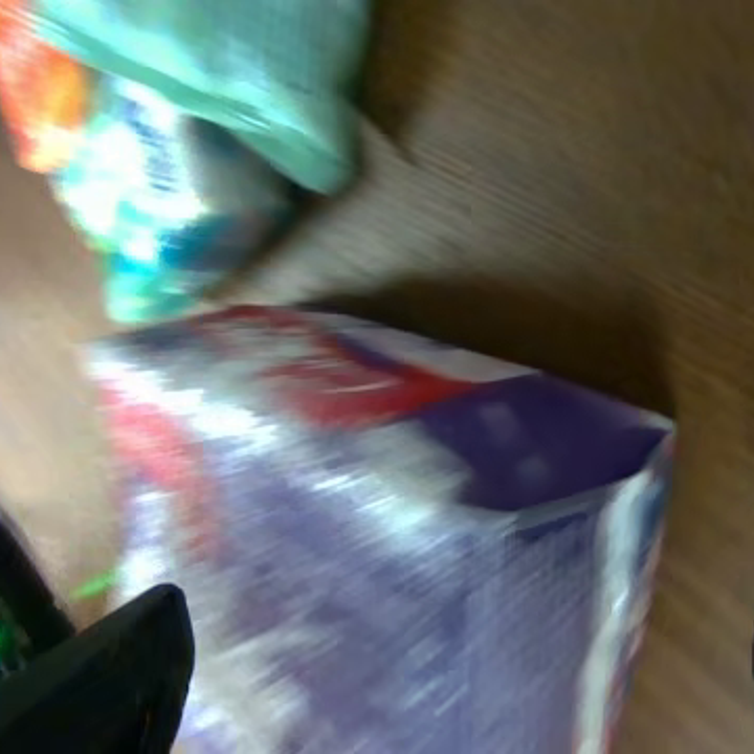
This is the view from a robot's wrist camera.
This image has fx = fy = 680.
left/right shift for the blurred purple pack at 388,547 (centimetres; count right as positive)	-1.1
